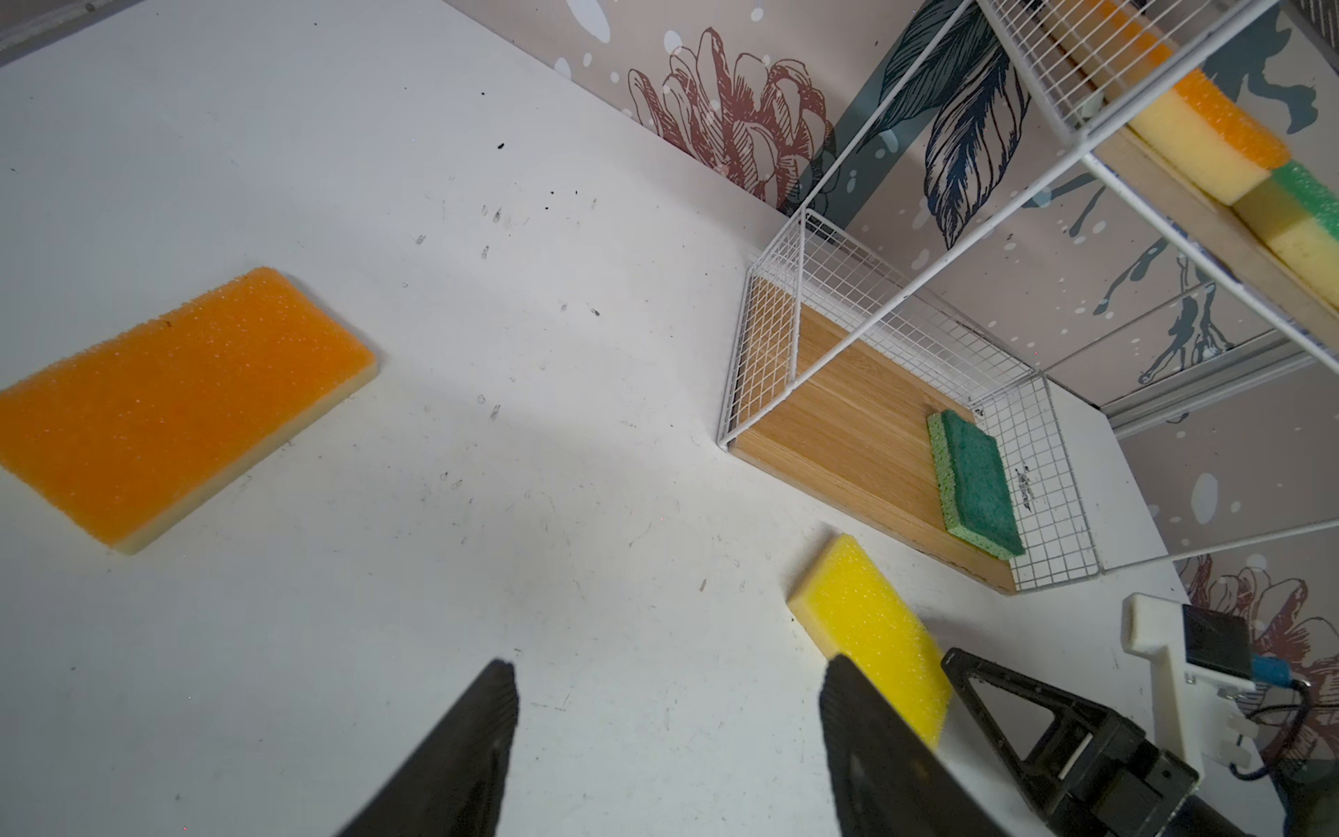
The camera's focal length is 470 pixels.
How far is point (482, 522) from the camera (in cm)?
24.8
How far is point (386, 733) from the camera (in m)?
0.194
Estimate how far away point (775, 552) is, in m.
0.326
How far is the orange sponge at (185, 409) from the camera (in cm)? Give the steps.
True size ≈ 7.2 cm
Edges: (128, 330), (235, 476)
Size in the image = √((235 - 128)² + (476 - 330)²) = 181 px
Distance from the camera = focal length × true size / size in the image = 470 × 7.2 / 181 = 18.7 cm
